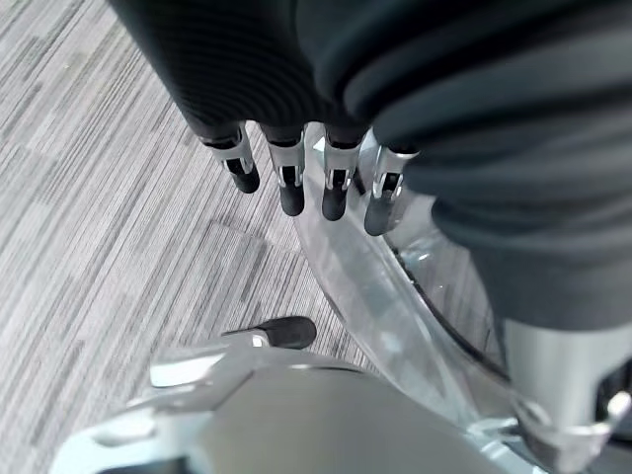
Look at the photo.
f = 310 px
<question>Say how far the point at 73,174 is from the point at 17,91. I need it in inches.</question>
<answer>Best guess: 7.9 in.</answer>
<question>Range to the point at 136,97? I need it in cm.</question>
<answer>Approximately 57.7 cm.</answer>
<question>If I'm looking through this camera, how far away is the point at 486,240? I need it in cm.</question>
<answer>6.0 cm, roughly.</answer>
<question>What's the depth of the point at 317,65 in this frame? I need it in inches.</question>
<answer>The camera is 2.3 in from the point at 317,65.</answer>
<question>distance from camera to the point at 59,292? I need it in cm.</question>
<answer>Maybe 51.2 cm.</answer>
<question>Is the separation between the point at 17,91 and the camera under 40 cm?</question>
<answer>No.</answer>
